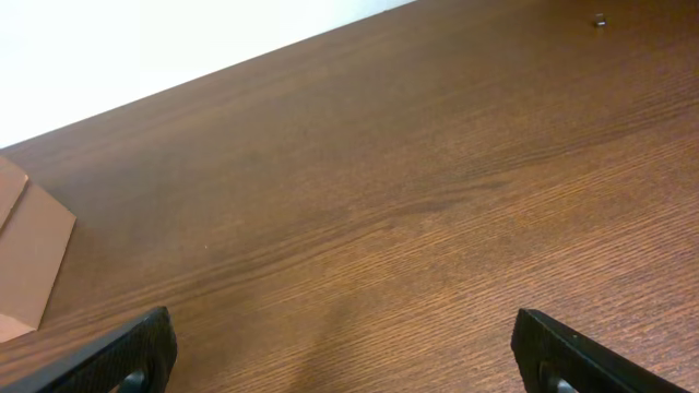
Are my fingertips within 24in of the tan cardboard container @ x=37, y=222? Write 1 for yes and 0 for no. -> 1
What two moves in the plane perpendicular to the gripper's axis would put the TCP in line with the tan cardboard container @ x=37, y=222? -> 11.3in left, 3.4in down
